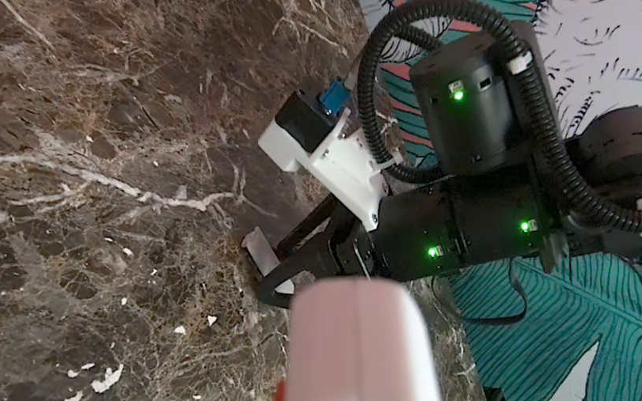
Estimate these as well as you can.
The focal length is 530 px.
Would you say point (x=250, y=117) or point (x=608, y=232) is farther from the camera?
point (x=250, y=117)
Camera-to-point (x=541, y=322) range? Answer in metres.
~0.753 metres
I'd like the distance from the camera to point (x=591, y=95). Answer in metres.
~0.715 metres
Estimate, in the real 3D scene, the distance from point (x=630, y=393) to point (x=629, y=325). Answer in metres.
~0.093 metres
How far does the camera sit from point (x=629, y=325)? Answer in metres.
~0.697 metres
